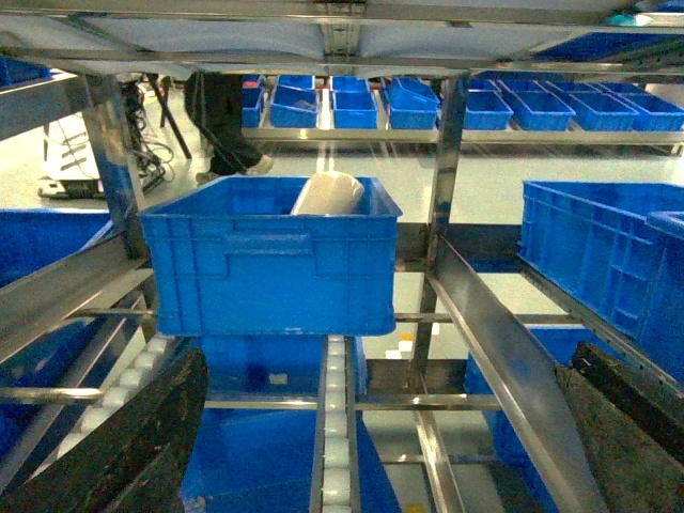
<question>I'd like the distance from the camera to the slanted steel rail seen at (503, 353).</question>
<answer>530 millimeters</answer>
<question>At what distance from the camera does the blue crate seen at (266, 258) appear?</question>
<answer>530 millimeters</answer>
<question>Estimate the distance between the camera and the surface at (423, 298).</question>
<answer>1011 millimeters</answer>
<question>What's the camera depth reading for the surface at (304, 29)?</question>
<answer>417 millimeters</answer>
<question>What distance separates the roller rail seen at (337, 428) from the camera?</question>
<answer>432 millimeters</answer>
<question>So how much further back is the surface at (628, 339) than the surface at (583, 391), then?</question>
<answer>481 millimeters</answer>
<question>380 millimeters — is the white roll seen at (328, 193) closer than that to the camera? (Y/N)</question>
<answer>N</answer>
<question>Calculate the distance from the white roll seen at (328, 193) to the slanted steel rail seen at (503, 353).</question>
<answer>435 millimeters</answer>
